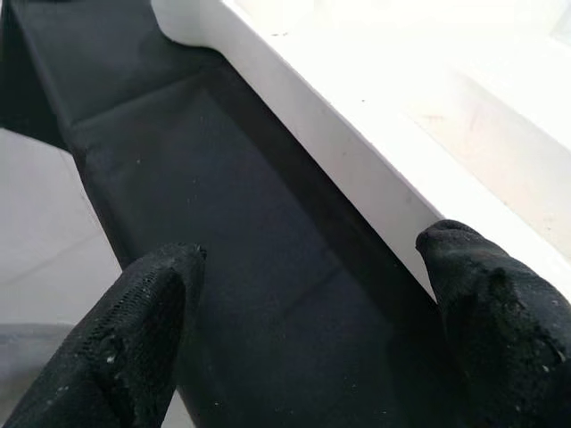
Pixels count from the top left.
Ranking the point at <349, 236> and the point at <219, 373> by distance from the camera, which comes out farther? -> the point at <349, 236>
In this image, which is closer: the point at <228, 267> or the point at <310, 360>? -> the point at <310, 360>
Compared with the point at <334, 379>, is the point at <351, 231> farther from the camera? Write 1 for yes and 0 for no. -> 1
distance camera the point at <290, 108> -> 160 millimetres
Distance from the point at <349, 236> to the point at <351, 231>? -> 3 millimetres
